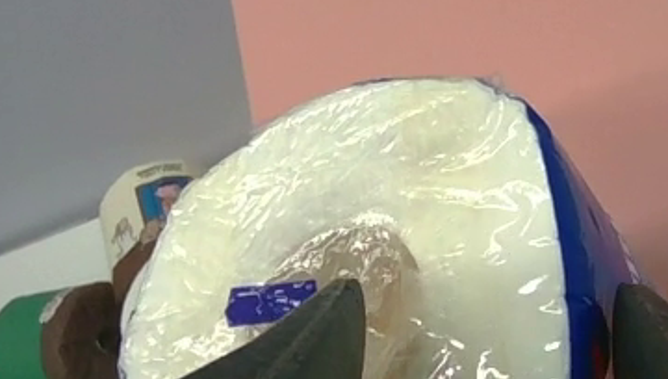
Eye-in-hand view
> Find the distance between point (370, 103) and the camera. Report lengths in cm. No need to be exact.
~17 centimeters.
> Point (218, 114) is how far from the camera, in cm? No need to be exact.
~83 centimeters.
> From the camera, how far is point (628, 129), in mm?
~266 millimeters.
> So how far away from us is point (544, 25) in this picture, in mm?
~304 millimeters.
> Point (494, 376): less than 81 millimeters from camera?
No.
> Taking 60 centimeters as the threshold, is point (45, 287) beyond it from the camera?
Yes.
